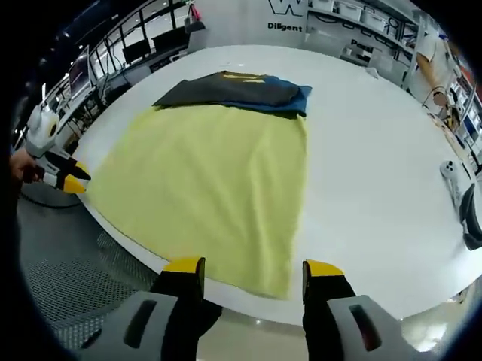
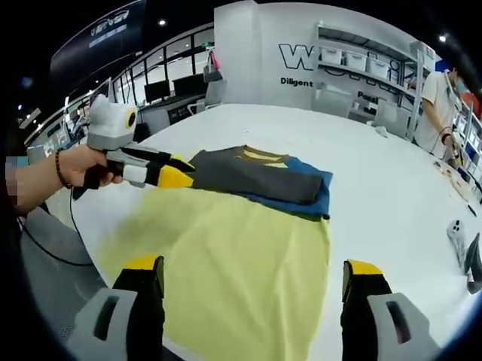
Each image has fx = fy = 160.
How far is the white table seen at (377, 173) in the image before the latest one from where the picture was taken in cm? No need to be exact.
The camera is 17 cm from the white table seen at (377, 173) in the image before the latest one.
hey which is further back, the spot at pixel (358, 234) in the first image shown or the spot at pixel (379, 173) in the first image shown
The spot at pixel (379, 173) in the first image shown is further away.
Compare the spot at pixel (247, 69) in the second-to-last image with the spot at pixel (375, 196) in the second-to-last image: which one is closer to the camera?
The spot at pixel (375, 196) in the second-to-last image is closest.
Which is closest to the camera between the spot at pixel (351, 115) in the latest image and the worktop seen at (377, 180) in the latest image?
That would be the worktop seen at (377, 180) in the latest image.
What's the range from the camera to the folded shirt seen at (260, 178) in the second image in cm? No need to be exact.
It's about 32 cm away.
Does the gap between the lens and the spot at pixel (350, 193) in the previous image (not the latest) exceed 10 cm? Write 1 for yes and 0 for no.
1
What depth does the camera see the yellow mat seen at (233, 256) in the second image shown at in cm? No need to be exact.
20 cm, roughly.
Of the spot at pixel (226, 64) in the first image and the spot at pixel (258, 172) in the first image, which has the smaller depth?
The spot at pixel (258, 172) in the first image is nearer the lens.
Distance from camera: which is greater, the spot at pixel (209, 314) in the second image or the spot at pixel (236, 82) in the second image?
The spot at pixel (236, 82) in the second image is more distant.
